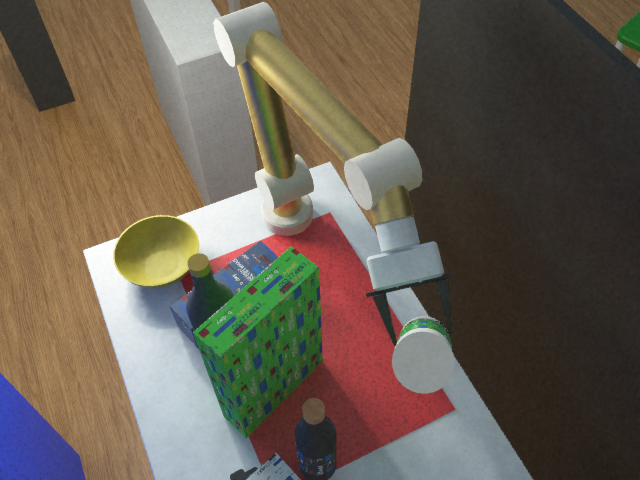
[request] Determine whether the surface at x=110, y=231 is positioned at a distance of less than 1.4 meters from the camera. Return a boolean.
[reply] False
[request] In terms of depth, which comes first from the camera: the box at x=264, y=340 or the bowl at x=155, y=251?
[reply] box
[request] Check whether the distance from the camera to the bottle at x=423, y=355 exceeds 0.4 meters. Return a boolean.
[reply] True
[request] Need depth of the surface at x=394, y=167 from the camera. Report lengths in m. Just the number.
[reply] 0.954
[request] How far off is the box at x=264, y=340 from the bottle at x=423, y=355? Report lengths in m. Just the number.
[reply] 0.230
